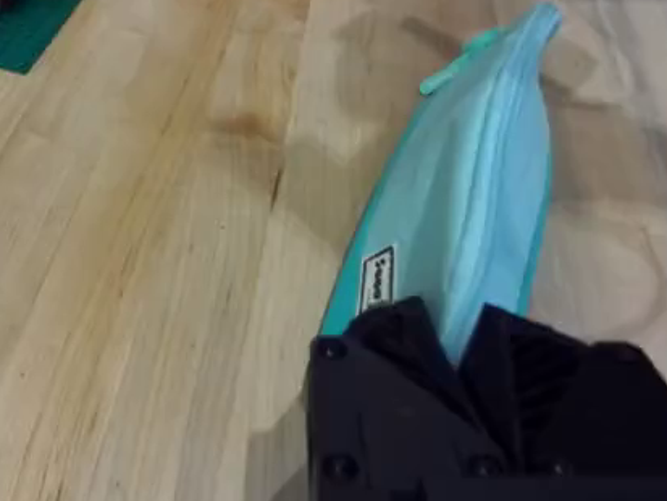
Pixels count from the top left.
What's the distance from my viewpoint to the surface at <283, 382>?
Roughly 24.6 centimeters.
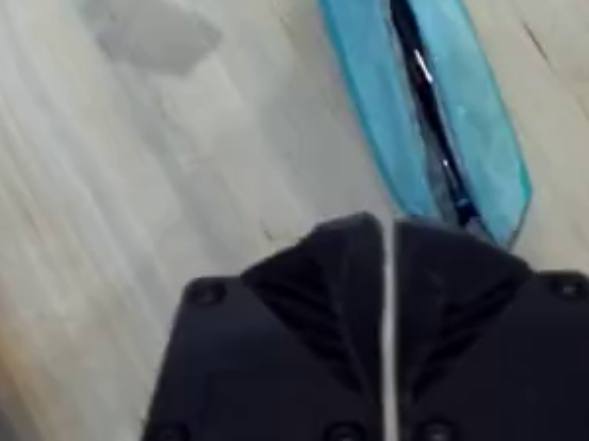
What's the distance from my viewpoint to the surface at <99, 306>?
Roughly 47.5 centimeters.
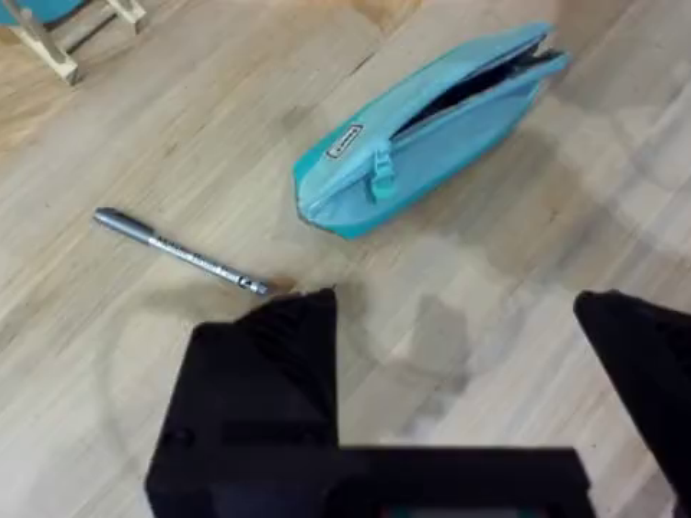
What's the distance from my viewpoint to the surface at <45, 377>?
Roughly 37.8 centimeters.
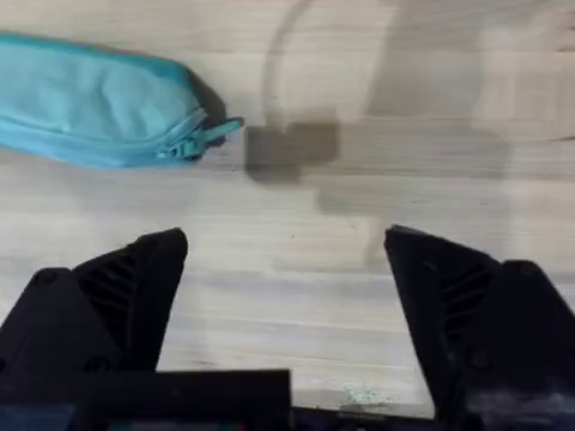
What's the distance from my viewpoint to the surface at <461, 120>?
Roughly 32.2 centimeters.
